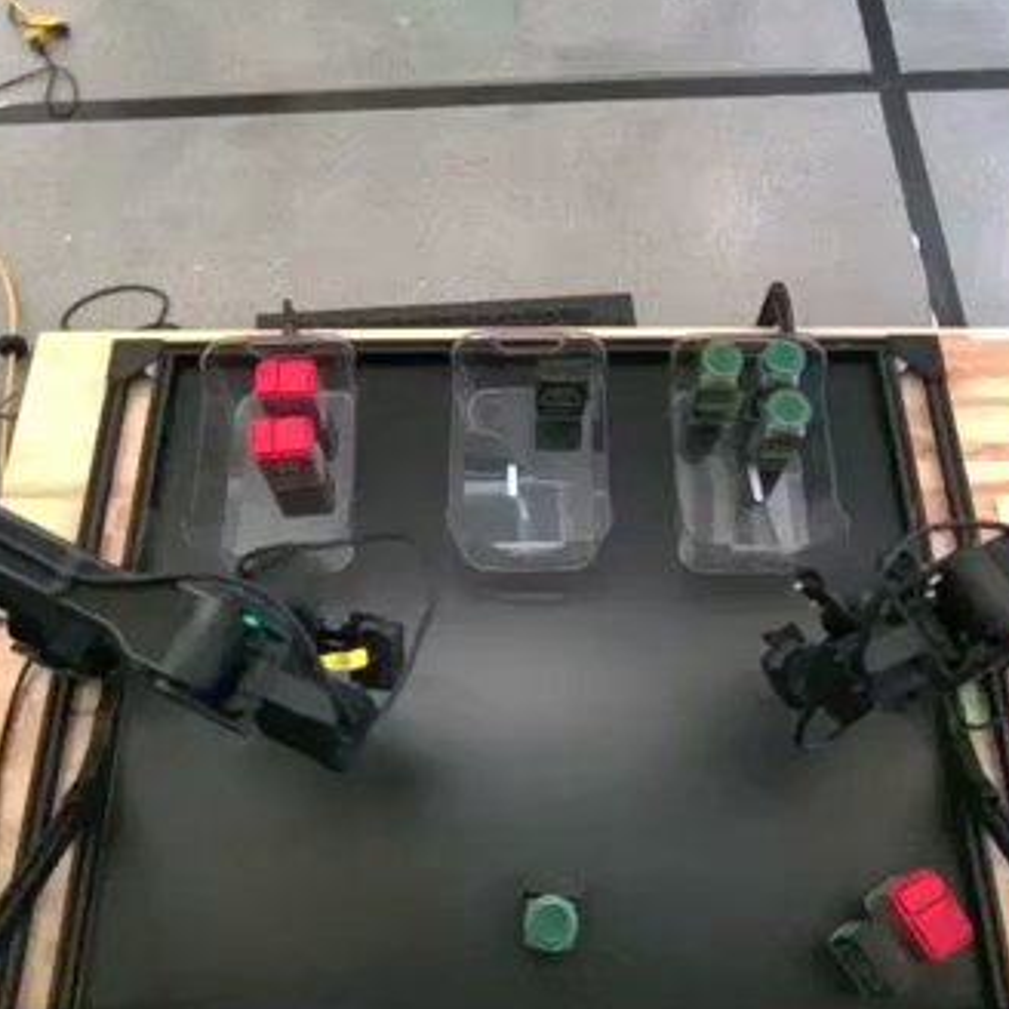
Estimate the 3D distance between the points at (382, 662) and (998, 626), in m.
0.453
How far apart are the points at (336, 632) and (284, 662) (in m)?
0.110
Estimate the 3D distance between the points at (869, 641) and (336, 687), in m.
0.391
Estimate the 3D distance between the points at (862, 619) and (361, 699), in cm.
40.8
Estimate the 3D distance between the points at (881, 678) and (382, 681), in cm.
37.7
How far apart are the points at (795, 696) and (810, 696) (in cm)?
1.3
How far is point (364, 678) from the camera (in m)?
0.785
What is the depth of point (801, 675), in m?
0.819
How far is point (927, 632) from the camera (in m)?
0.719
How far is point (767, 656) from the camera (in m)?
0.827
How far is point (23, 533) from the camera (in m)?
0.642
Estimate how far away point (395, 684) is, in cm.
78.3
